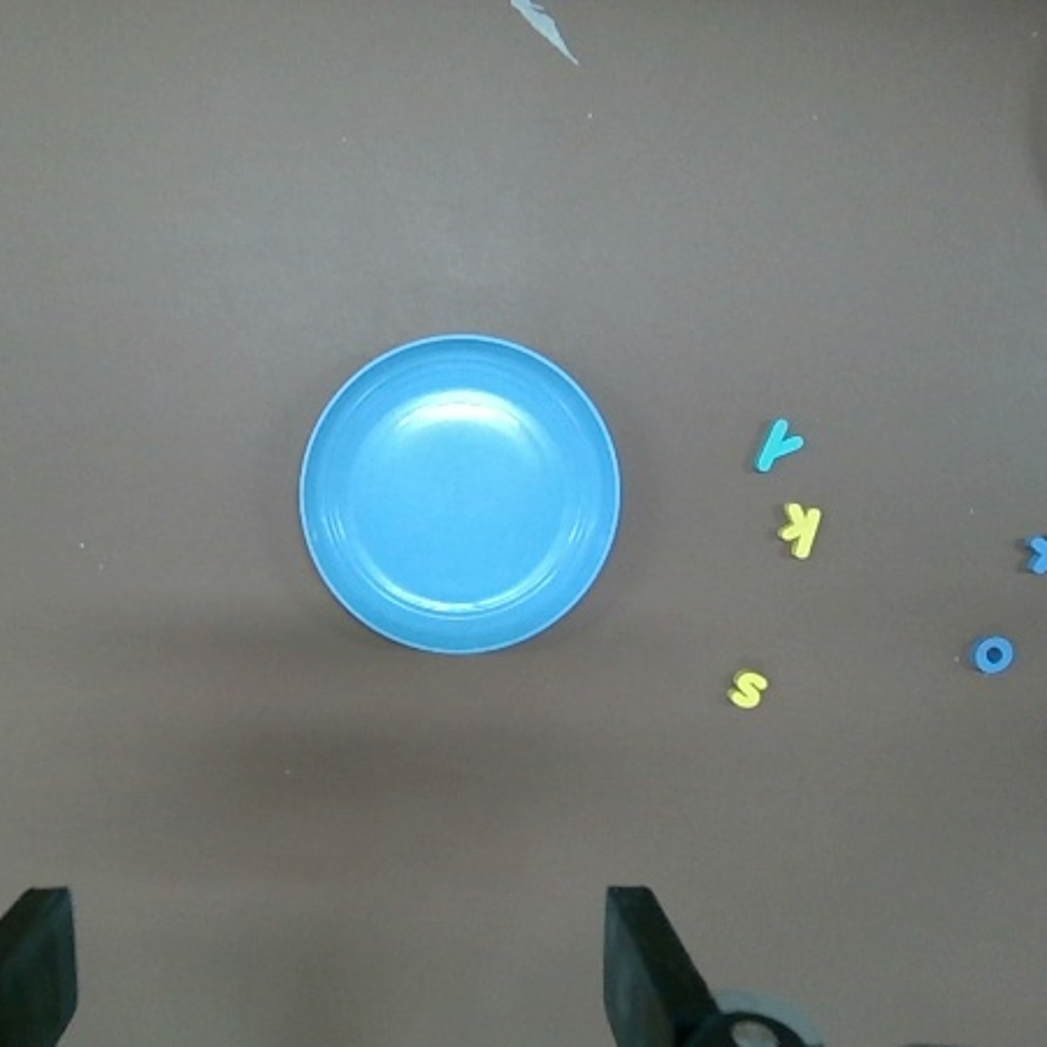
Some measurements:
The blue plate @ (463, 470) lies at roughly 57.1 cm from the camera.
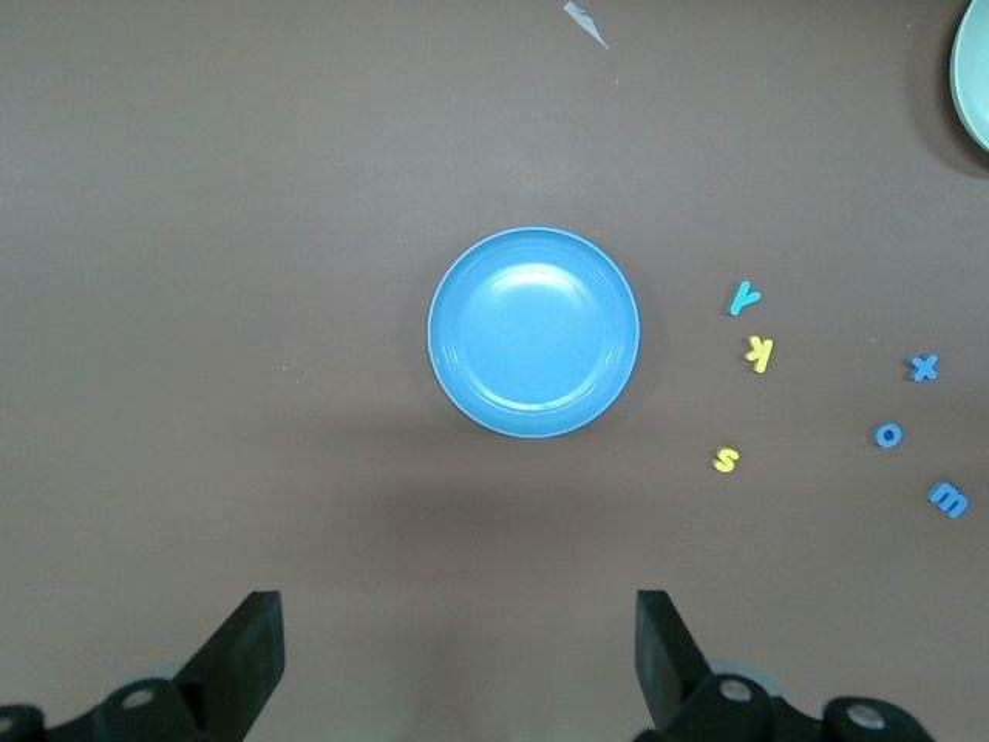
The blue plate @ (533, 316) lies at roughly 57.4 cm from the camera.
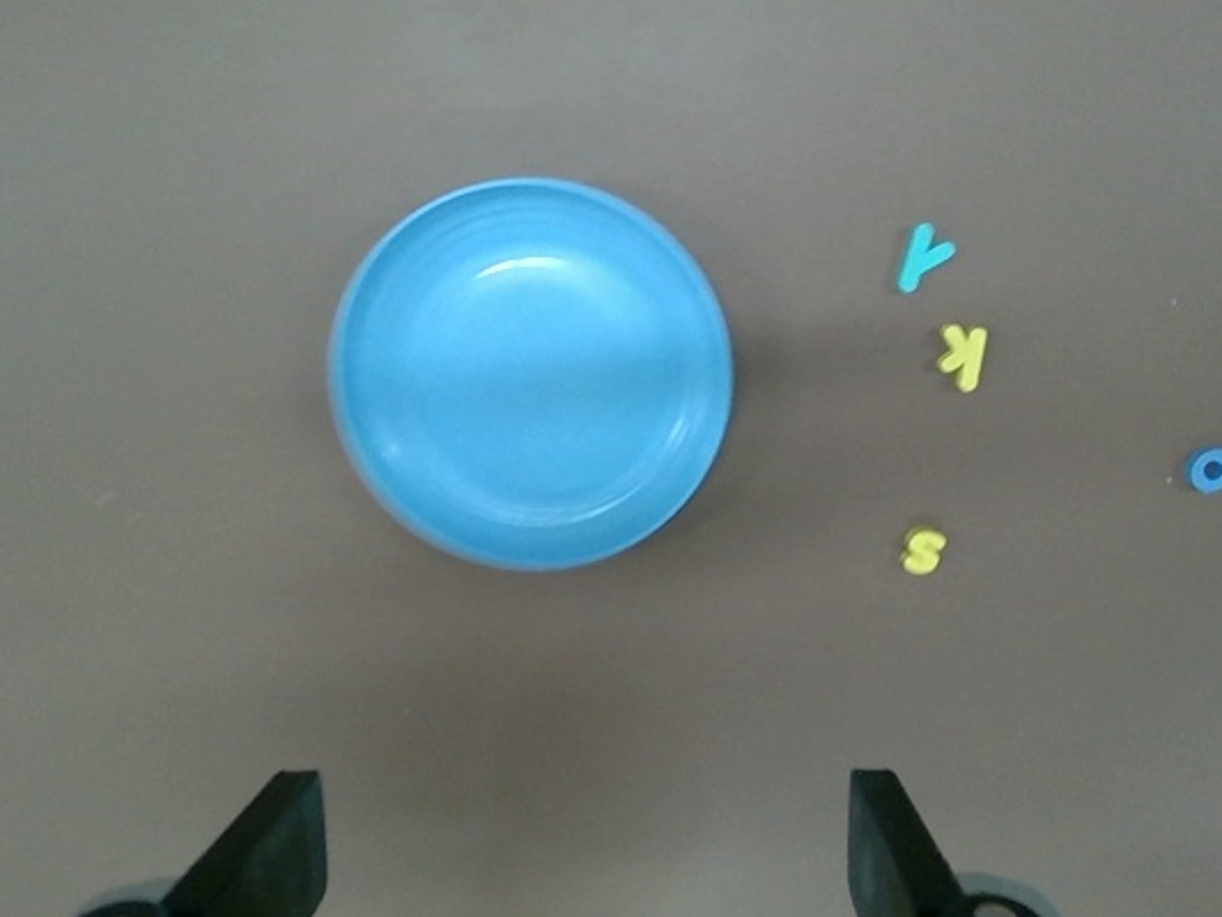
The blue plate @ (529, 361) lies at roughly 45.8 cm from the camera.
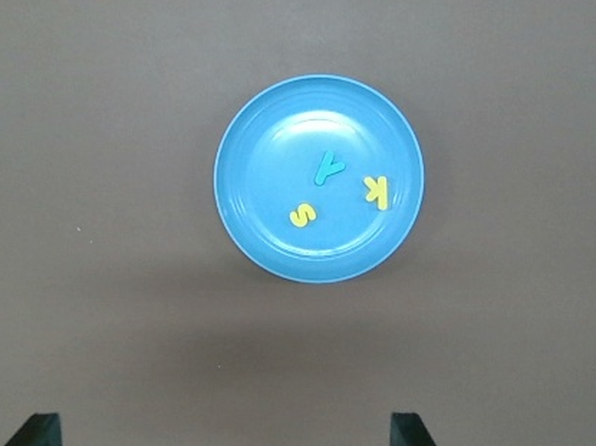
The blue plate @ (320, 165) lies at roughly 53.9 cm from the camera.
